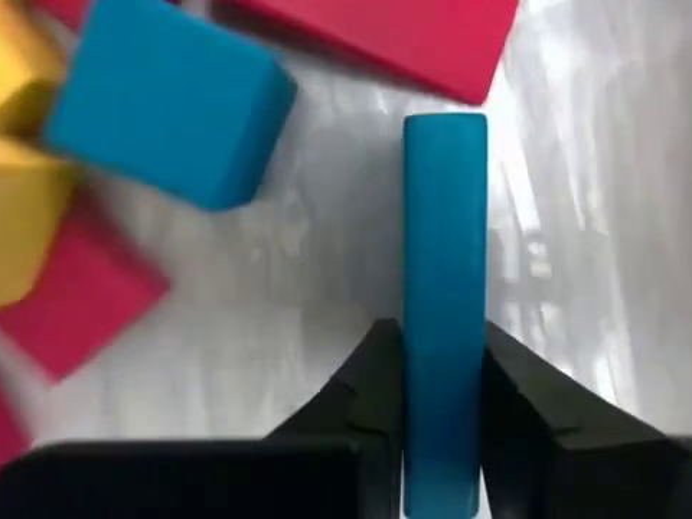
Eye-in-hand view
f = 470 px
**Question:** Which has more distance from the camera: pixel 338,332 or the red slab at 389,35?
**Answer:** pixel 338,332

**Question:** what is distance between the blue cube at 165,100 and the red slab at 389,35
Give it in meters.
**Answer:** 0.043 m

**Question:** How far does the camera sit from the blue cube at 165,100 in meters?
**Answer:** 0.081 m

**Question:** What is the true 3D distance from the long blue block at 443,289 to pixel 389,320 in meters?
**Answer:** 0.025 m

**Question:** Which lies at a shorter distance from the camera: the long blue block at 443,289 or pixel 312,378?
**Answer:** the long blue block at 443,289

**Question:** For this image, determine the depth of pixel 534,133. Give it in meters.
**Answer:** 0.106 m

